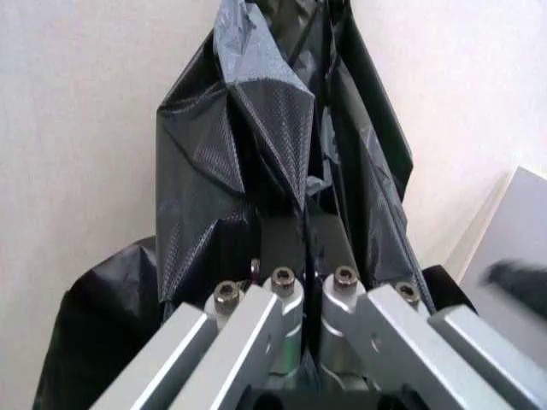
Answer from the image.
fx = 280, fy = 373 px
Input: How far is the surface at x=169, y=286 located from the surface at x=55, y=252? No need to be exact.
Output: They're about 23 centimeters apart.
Input: Measure the surface at x=146, y=43 to the surface at x=23, y=359, straight line. No need to be exact.
Output: 28 centimeters
Input: Please tell me the depth of the surface at x=146, y=43 as seen from the camera. No need to be exact.
Output: Maybe 24 centimeters.
